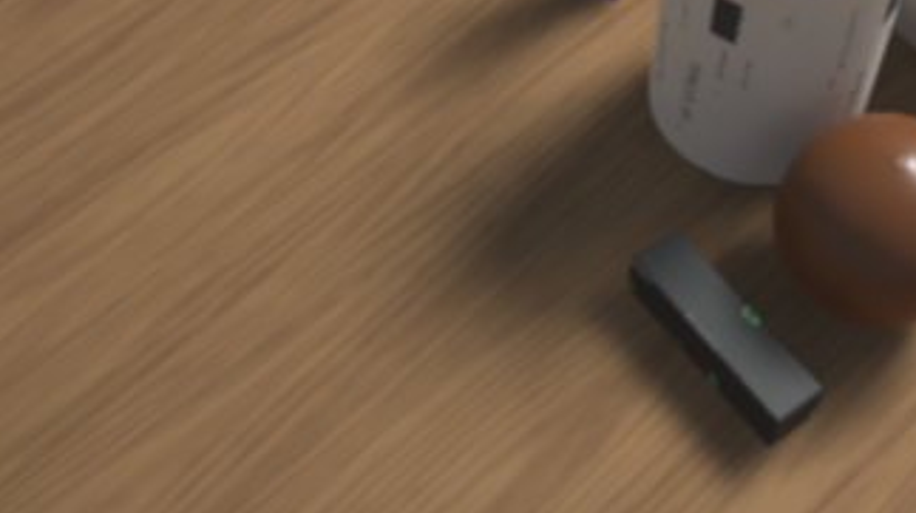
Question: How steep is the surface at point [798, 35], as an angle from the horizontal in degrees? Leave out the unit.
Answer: 90

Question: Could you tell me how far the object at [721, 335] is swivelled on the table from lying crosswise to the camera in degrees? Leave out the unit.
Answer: 55

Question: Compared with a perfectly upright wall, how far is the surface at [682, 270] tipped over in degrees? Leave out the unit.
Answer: 90

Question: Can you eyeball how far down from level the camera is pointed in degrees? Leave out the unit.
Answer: 60

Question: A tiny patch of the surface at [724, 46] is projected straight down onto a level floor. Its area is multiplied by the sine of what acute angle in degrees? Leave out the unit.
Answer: 0

